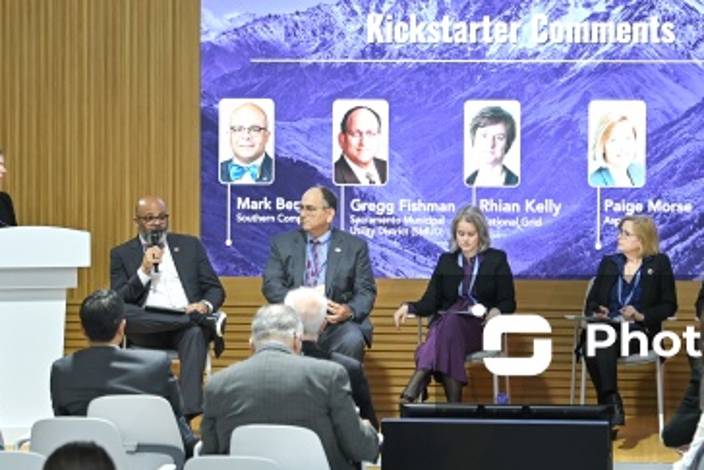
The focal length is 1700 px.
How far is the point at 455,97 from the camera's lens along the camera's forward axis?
419 inches

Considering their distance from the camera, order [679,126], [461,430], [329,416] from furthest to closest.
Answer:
[679,126], [461,430], [329,416]

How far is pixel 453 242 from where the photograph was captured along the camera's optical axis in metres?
10.0

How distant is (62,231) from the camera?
29.9ft

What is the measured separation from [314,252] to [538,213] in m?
1.58

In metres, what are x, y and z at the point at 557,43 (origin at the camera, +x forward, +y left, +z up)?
(10.57, -1.29, 1.19)

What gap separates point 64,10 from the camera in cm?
1085

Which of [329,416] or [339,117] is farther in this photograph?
[339,117]

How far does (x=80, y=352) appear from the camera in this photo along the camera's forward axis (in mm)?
6899

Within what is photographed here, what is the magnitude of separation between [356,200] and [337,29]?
1080mm

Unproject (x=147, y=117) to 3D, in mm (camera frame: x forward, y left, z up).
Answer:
(10815, 1295, 749)

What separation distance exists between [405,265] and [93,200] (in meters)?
2.02

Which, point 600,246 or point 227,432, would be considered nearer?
point 227,432

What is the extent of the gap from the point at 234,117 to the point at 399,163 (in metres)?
1.09

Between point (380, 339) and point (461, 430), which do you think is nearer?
point (461, 430)

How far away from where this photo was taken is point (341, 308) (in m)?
9.52

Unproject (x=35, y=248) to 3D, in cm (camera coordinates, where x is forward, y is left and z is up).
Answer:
(907, 168, -7)

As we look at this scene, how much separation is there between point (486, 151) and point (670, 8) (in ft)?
4.74

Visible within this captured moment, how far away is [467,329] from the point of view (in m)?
9.83

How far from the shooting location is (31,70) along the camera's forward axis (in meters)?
10.9

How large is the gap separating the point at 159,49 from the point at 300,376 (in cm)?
500

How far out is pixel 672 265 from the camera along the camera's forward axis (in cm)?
1043

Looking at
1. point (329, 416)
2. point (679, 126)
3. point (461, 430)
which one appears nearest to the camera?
point (329, 416)
